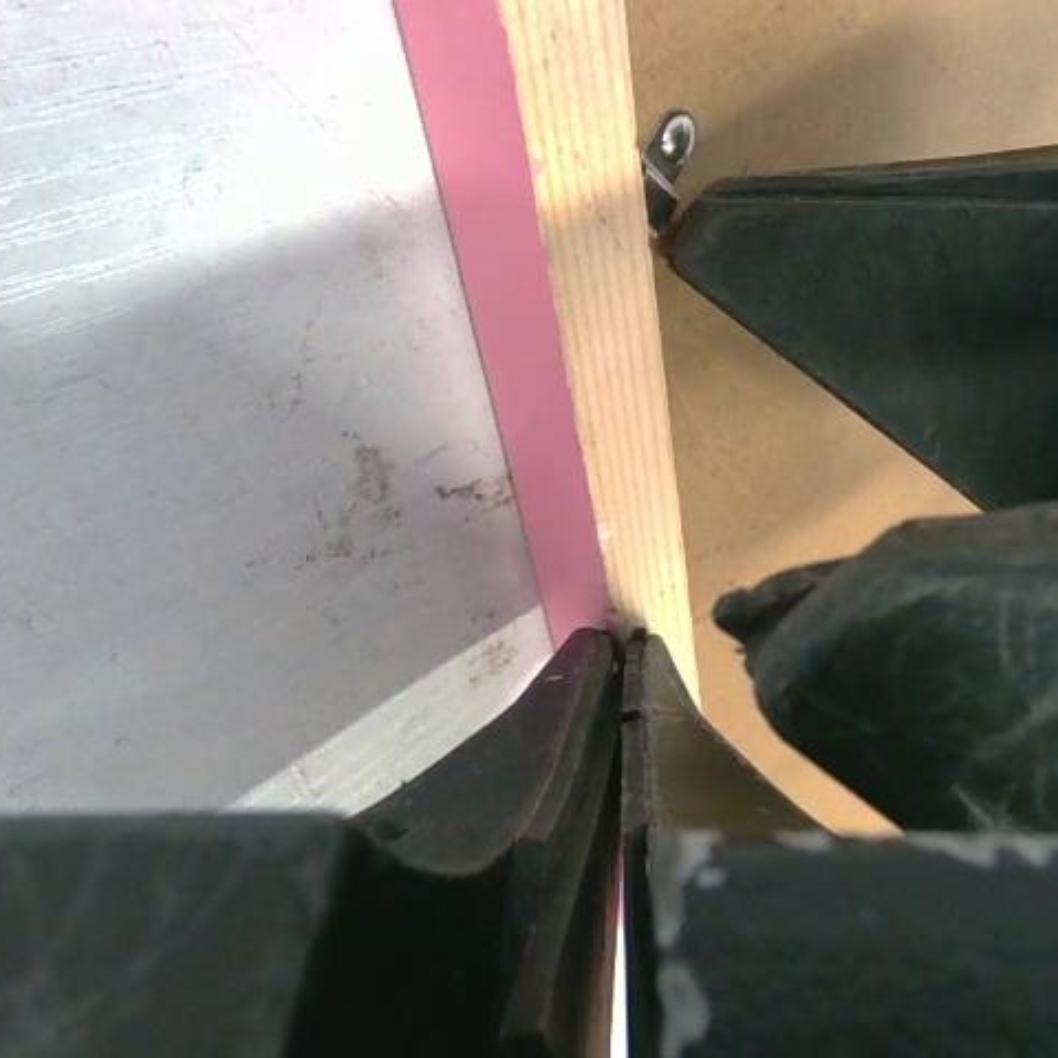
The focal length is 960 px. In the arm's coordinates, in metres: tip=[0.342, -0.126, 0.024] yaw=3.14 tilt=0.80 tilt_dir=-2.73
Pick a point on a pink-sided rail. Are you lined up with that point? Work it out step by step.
Pink-sided rail: at (565, 552)
Going straight down, the gripper lands at: (559, 605)
Gap right in the picture ≈ -0.004 m
Gap up in the picture ≈ 0.017 m
Picture right, in the arm's axes = (cos(yaw), sin(yaw)) = (cos(3.14), sin(3.14)) = (-1.000, 0.002)
Picture up, in the arm's axes = (-sin(yaw), cos(yaw)) = (-0.002, -1.000)
Move = gap right × picture right + gap up × picture up = -0.004 × (-1.000, 0.002) + 0.017 × (-0.002, -1.000) = (0.004, -0.017) m
New position = tip + move = (0.342, -0.126) + (0.004, -0.017) = (0.346, -0.143) m
Distance to move = √(0.004² + (-0.017)²) = 0.017 m
Lined up (within 0.02 m)? 0.017 < 0.02, so yes
